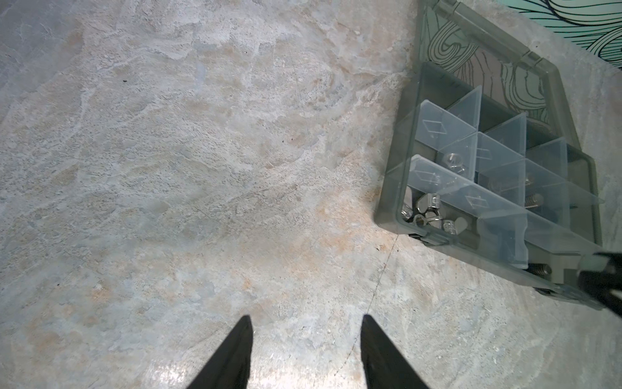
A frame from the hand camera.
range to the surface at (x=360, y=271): 24 centimeters.
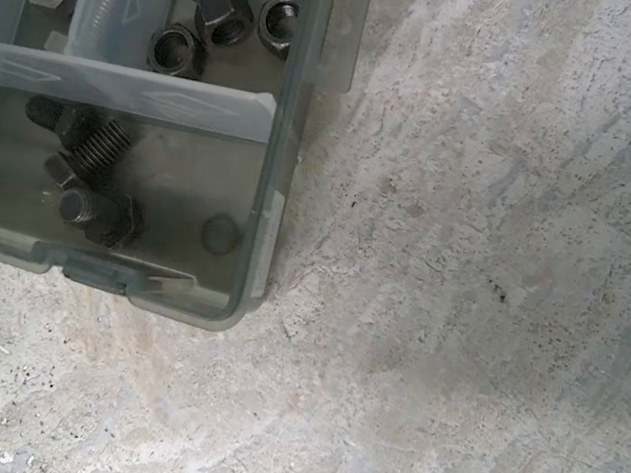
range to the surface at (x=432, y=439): 20 centimeters.
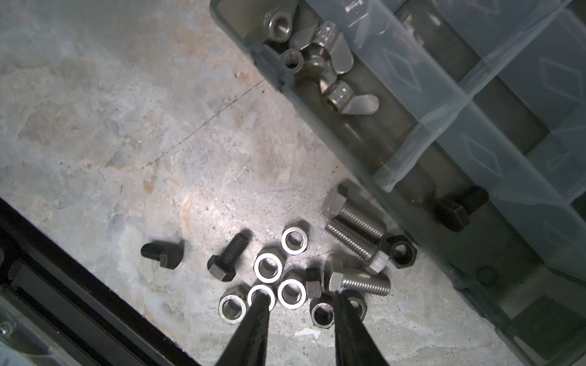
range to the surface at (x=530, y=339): 14 centimeters.
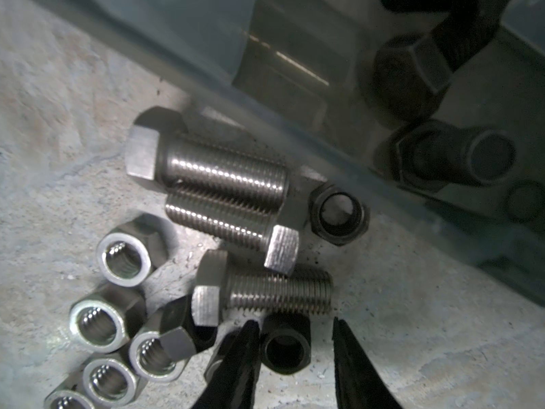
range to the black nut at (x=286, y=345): 10 centimeters.
